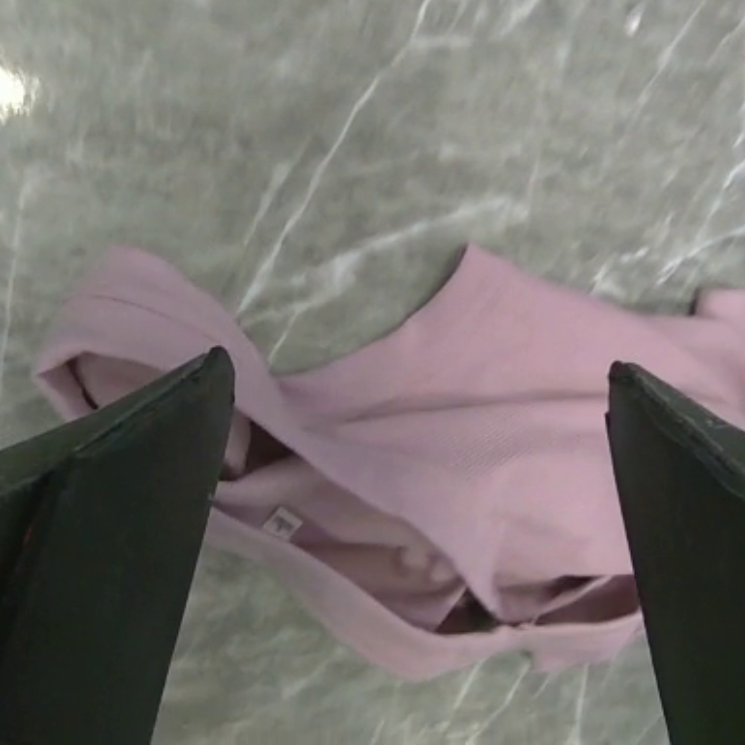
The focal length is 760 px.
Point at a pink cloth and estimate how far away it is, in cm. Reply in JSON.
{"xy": [421, 482], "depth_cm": 29.4}
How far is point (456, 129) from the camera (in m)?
0.317
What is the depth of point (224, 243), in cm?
27.2
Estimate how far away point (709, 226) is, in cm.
40.4
